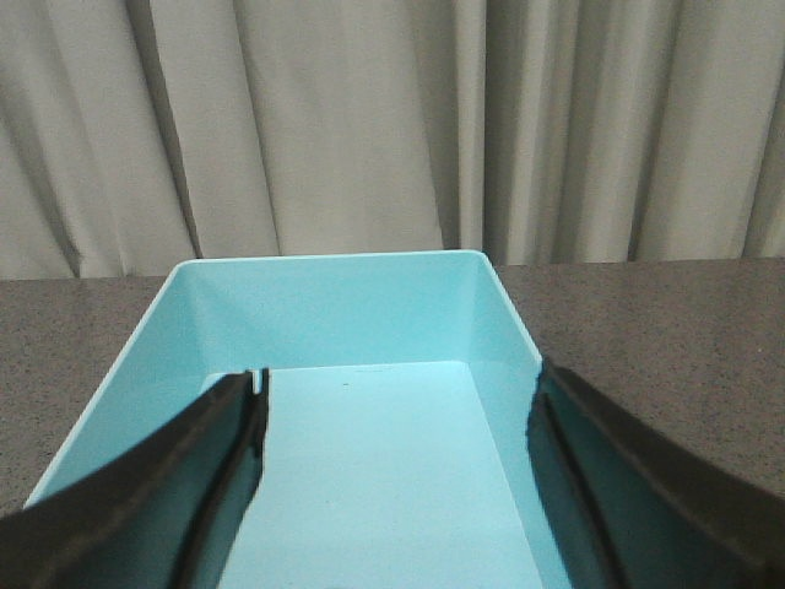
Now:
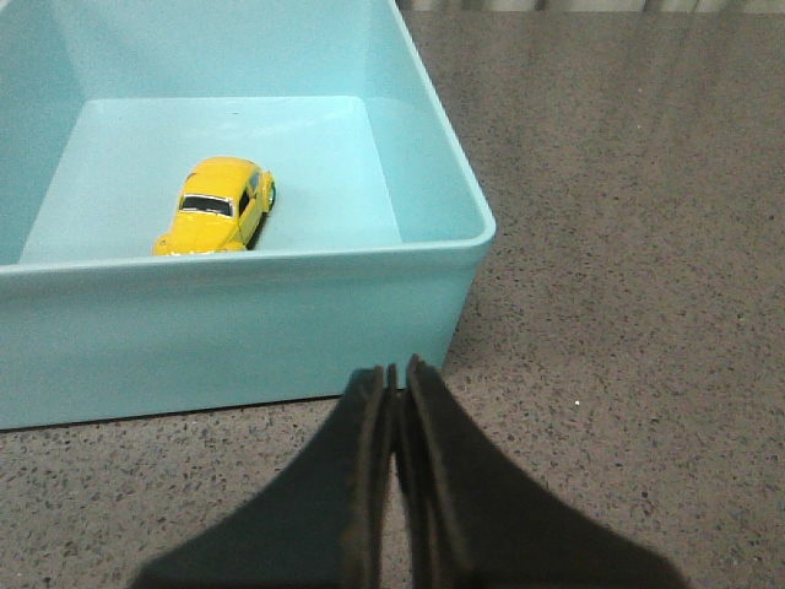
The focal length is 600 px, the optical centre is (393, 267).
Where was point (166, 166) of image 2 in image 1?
[276, 446]
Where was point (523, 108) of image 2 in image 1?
[634, 371]
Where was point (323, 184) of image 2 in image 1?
[433, 468]
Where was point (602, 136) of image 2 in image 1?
[729, 405]
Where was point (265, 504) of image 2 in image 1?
on the gripper
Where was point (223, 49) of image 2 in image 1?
[336, 324]
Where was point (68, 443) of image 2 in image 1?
out of view
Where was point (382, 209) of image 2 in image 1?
[498, 501]
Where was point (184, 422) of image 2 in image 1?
out of view
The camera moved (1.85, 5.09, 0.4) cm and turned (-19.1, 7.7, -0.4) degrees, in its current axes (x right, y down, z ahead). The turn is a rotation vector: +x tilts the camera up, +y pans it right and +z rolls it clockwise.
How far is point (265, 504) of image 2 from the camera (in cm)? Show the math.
Same point in image 1: it moves with the camera, so can't triangulate
Depth ≈ 7.1 cm
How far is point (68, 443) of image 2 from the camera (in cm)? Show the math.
Same point in image 1: out of view, so can't triangulate
Depth ≈ 26.3 cm
